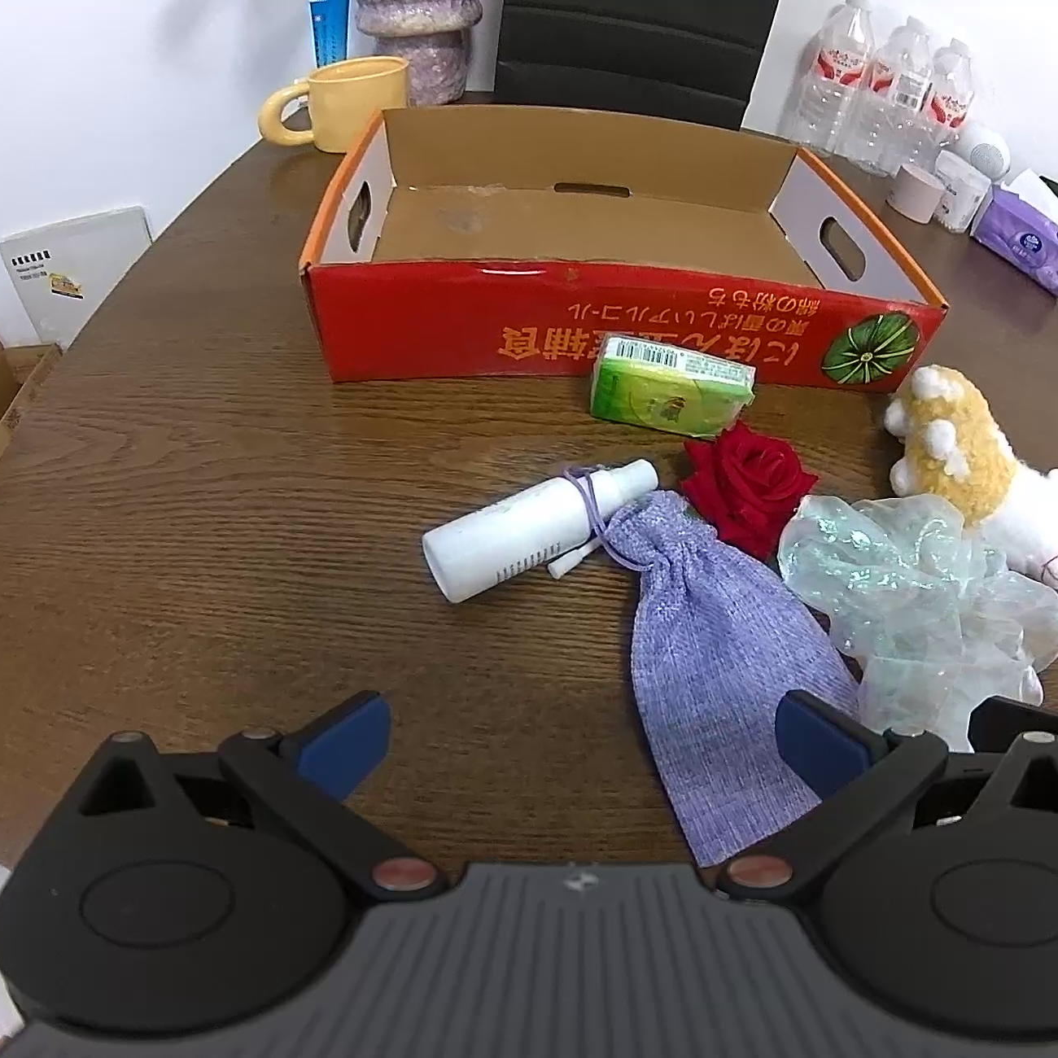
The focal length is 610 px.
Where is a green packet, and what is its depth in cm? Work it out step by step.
Position in the image: (645, 383)
Endpoints: (593, 373), (747, 404)
Size in pixels = √((747 − 593)² + (404 − 373)²) = 157 px
Real size ≈ 6.8 cm
Distance from the camera = focal length × real size / size in pixels = 610 × 6.8 / 157 = 26.4 cm
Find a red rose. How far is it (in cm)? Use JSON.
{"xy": [749, 483], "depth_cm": 23.4}
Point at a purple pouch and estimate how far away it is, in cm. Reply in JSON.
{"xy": [1012, 229], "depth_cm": 49.8}
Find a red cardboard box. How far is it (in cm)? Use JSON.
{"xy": [474, 240], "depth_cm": 36.2}
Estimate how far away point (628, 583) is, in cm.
24.5
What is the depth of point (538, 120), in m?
0.36
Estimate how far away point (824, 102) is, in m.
0.52
